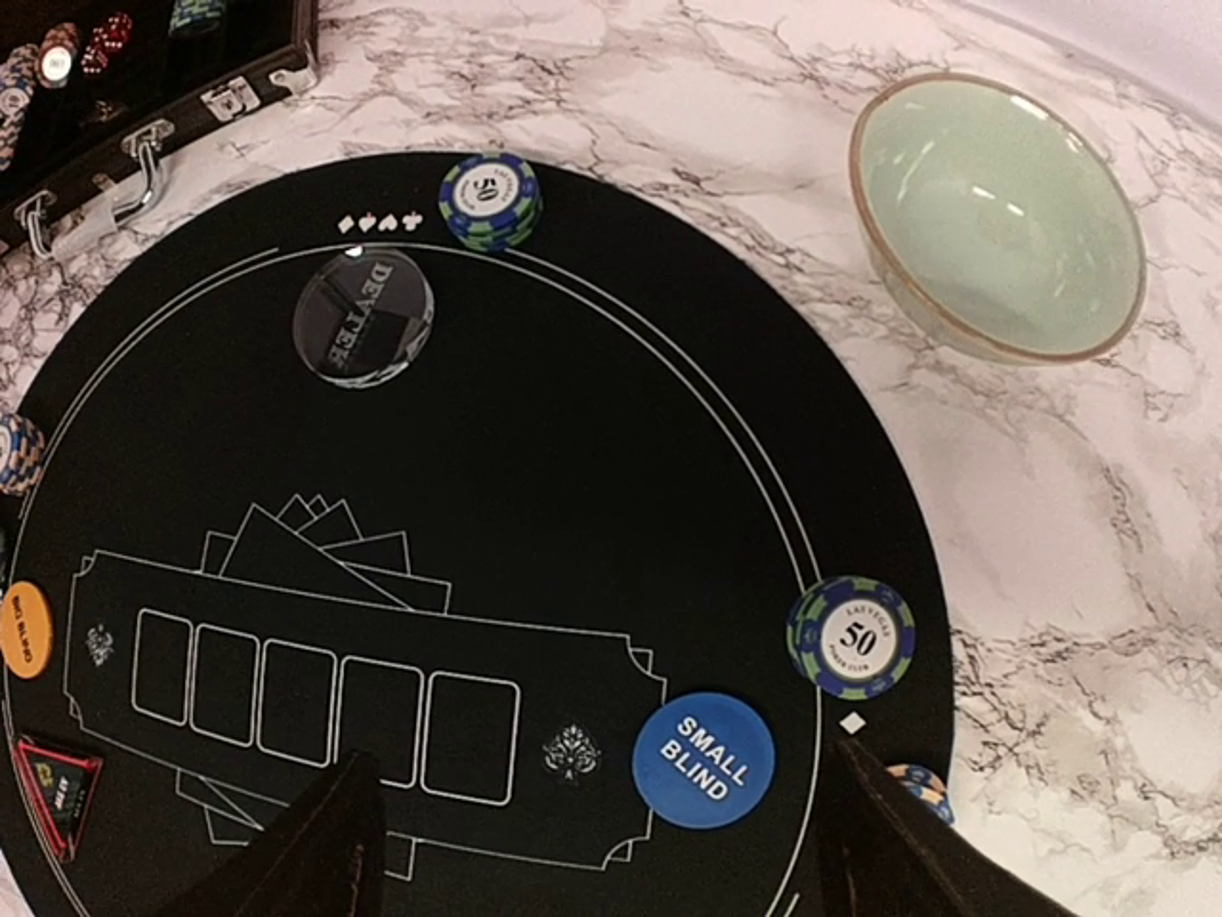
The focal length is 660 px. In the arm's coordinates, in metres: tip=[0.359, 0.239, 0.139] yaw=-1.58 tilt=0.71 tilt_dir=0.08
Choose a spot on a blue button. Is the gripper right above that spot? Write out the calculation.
Blue button: at (707, 753)
Spot straight below the gripper: (626, 698)
Gap right in the picture ≈ 0.027 m
Gap up in the picture ≈ -0.020 m
Picture right, in the arm's axes = (cos(yaw), sin(yaw)) = (cos(-1.58), sin(-1.58)) = (-0.009, -1.000)
Picture up, in the arm's axes = (-sin(yaw), cos(yaw)) = (1.000, -0.009)
Move = gap right × picture right + gap up × picture up = 0.027 × (-0.009, -1.000) + (-0.020) × (1.000, -0.009) = (-0.020, -0.027) m
Target = tip + move = (0.359, 0.239) + (-0.020, -0.027) = (0.339, 0.212) m
Distance to move = √((-0.020)² + (-0.027)²) = 0.034 m
Lined up (within 0.02 m)? 0.034 ≥ 0.02, so no
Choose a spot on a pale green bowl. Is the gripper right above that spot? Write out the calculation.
Pale green bowl: at (999, 228)
Spot straight below the gripper: (626, 698)
Gap right in the picture ≈ 0.153 m
Gap up in the picture ≈ 0.166 m
Picture right, in the arm's axes = (cos(yaw), sin(yaw)) = (cos(-1.58), sin(-1.58)) = (-0.009, -1.000)
Picture up, in the arm's axes = (-sin(yaw), cos(yaw)) = (1.000, -0.009)
Move = gap right × picture right + gap up × picture up = 0.153 × (-0.009, -1.000) + 0.166 × (1.000, -0.009) = (0.165, -0.154) m
Target = tip + move = (0.359, 0.239) + (0.165, -0.154) = (0.524, 0.085) m
Distance to move = √(0.165² + (-0.154)²) = 0.226 m
Lined up (within 0.02 m)? 0.226 ≥ 0.02, so no
